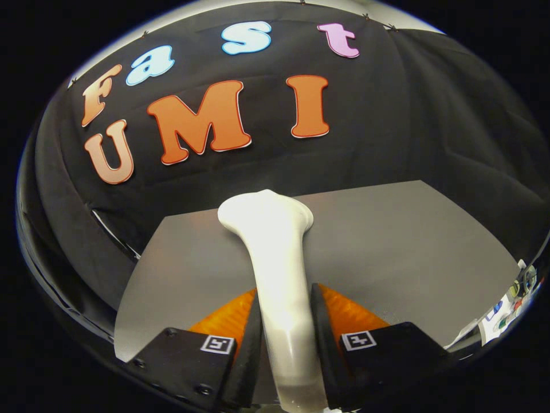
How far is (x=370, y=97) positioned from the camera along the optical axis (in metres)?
0.71

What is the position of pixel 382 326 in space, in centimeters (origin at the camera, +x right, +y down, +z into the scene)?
(5.8, 7.6, 7.0)

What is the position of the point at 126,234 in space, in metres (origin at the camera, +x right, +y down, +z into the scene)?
(-0.804, 0.158, 0.765)

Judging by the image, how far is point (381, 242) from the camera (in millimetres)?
192

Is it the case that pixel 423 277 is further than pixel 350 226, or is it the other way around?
pixel 350 226

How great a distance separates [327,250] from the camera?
0.20 metres

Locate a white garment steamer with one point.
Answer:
(277, 257)

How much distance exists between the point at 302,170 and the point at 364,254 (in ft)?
2.44

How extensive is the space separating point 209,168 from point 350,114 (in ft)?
2.36

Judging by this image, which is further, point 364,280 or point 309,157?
point 309,157

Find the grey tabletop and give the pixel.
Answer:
(402, 241)

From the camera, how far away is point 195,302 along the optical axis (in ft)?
0.51

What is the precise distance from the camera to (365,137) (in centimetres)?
83.0

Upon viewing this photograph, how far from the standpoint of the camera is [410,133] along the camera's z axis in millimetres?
817

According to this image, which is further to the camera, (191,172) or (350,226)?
(191,172)

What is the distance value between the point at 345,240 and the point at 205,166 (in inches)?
27.95

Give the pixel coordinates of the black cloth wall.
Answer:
(431, 115)

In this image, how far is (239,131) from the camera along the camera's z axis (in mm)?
711

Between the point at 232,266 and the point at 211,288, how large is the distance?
0.124 feet

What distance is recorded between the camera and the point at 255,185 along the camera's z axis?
34.20 inches
